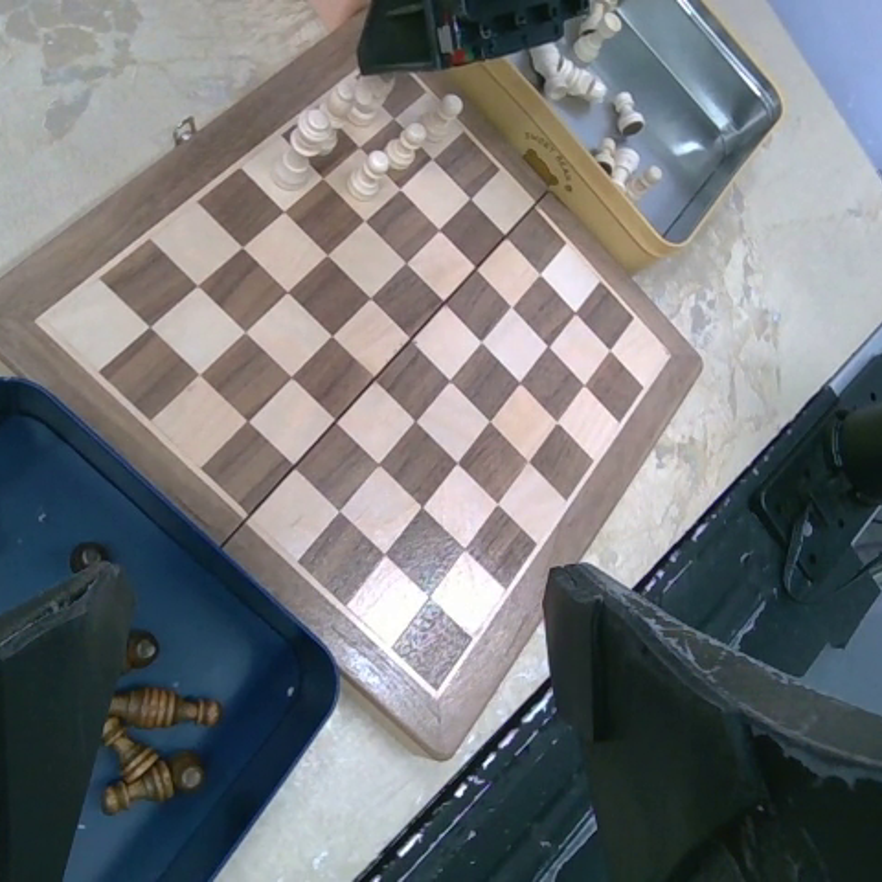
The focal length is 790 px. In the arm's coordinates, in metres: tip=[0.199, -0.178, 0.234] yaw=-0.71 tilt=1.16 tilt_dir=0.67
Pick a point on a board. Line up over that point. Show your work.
Board: at (373, 372)
Spot straight below the gripper: (169, 640)
Gap right in the image ≈ 0.084 m
Gap up in the image ≈ 0.128 m
Image right, in the arm's axes = (cos(yaw), sin(yaw)) = (cos(-0.71), sin(-0.71)) = (0.758, -0.652)
Image up, in the arm's axes = (-sin(yaw), cos(yaw)) = (0.652, 0.758)
Move = gap right * image right + gap up * image up = 0.084 * (0.758, -0.652) + 0.128 * (0.652, 0.758) = (0.147, 0.042) m
New position = tip + move = (0.199, -0.178) + (0.147, 0.042) = (0.346, -0.136) m
Distance to move = sqrt(0.147^2 + 0.042^2) = 0.153 m
Already lined up (within 0.02 m)? 0.153 >= 0.02, so no
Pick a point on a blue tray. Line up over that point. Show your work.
Blue tray: at (6, 458)
Spot straight below the gripper: (169, 640)
Gap right in the image ≈ -0.073 m
Gap up in the image ≈ 0.071 m
Image right, in the arm's axes = (cos(yaw), sin(yaw)) = (cos(-0.71), sin(-0.71)) = (0.758, -0.652)
Image up, in the arm's axes = (-sin(yaw), cos(yaw)) = (0.652, 0.758)
Move = gap right * image right + gap up * image up = -0.073 * (0.758, -0.652) + 0.071 * (0.652, 0.758) = (-0.009, 0.101) m
New position = tip + move = (0.199, -0.178) + (-0.009, 0.101) = (0.190, -0.077) m
Distance to move = sqrt((-0.009)^2 + 0.101^2) = 0.101 m
Already lined up (within 0.02 m)? 0.101 >= 0.02, so no
